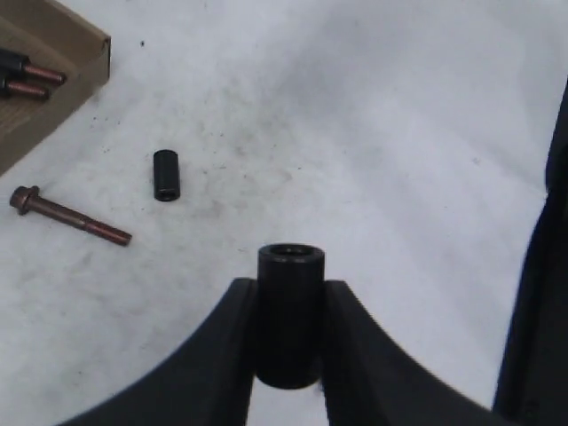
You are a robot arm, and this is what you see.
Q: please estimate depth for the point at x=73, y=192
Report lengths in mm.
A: 296 mm
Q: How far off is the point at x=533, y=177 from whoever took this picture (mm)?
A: 446 mm
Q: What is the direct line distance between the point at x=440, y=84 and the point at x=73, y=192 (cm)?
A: 36.9 cm
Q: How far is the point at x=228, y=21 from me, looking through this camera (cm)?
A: 41.1 cm
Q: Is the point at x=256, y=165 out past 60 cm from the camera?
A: No
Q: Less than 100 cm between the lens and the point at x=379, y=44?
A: Yes
